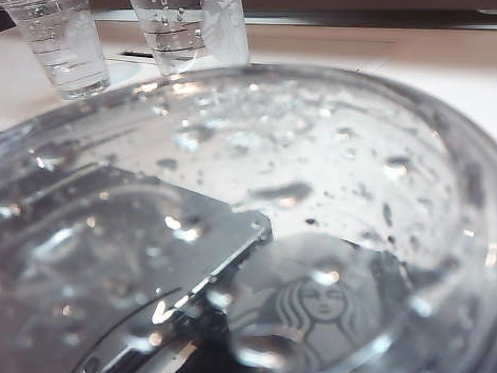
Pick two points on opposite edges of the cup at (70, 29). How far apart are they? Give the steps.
Actual size ≈ 7.1 cm
Edge pixels: (35, 54), (90, 15)
Size in the image = sqrt((90 - 35)^2 + (54 - 15)^2) = 67 px
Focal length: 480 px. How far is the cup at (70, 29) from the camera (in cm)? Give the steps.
Distance = focal length * actual size / size in the image = 480 * 7.1 / 67 = 50.9 cm
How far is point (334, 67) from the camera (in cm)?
45.1
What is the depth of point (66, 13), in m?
0.478
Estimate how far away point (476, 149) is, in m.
0.310
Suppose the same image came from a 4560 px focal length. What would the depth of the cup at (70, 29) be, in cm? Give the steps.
Distance = focal length * actual size / size in the image = 4560 * 7.1 / 67 = 483.2 cm
